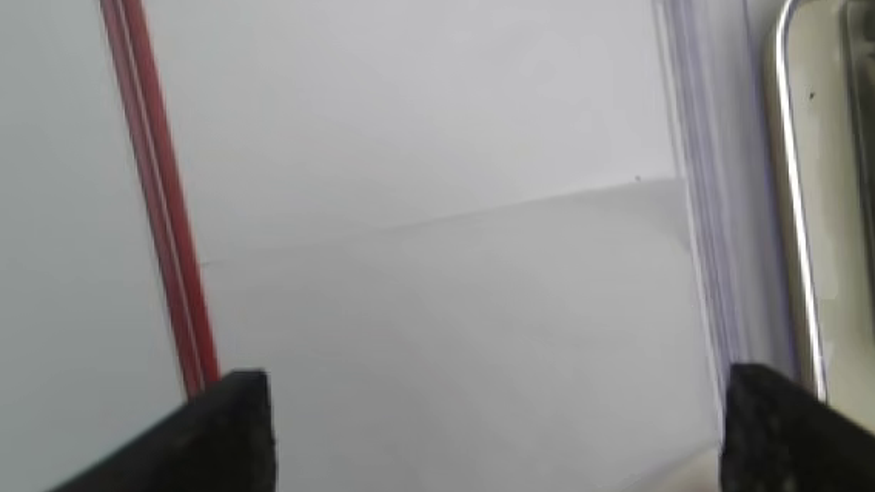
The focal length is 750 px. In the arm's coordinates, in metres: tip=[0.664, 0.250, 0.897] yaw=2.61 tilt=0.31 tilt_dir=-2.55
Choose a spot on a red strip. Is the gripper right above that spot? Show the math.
Red strip: at (162, 250)
Spot straight below the gripper: (441, 301)
Error right in the image ≈ -0.084 m
Error up in the image ≈ 0.018 m
Image right, in the arm's axes = (cos(yaw), sin(yaw)) = (cos(2.61), sin(2.61)) = (-0.862, 0.507)
Image up, in the arm's axes = (-sin(yaw), cos(yaw)) = (-0.507, -0.862)
Move = error right × image right + error up × image up = -0.084 × (-0.862, 0.507) + 0.018 × (-0.507, -0.862) = (0.063, -0.058) m
Target = tip + move = (0.664, 0.250) + (0.063, -0.058) = (0.727, 0.192) m
Distance to move = √(0.063² + (-0.058)²) = 0.086 m
Lined up (within 0.02 m)? 0.086 ≥ 0.02, so no
